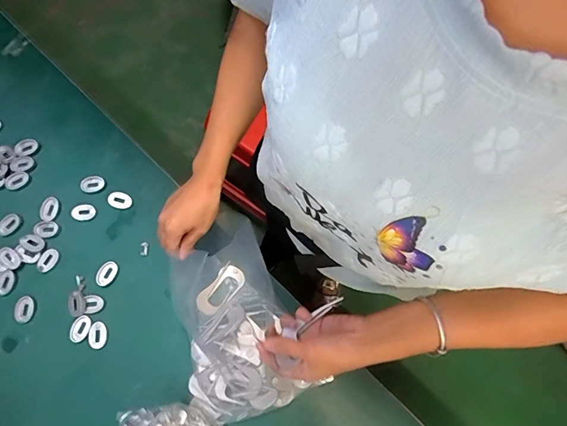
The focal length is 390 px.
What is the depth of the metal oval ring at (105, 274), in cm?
59.9
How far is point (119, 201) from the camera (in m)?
0.628
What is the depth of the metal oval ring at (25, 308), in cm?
58.6
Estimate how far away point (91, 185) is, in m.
0.633
